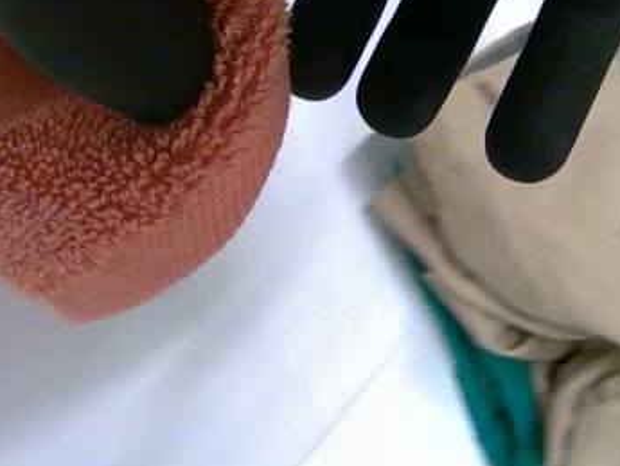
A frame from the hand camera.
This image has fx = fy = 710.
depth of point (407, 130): 13 centimetres
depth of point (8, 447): 25 centimetres
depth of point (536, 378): 37 centimetres
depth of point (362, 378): 35 centimetres
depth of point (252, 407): 31 centimetres
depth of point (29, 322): 26 centimetres
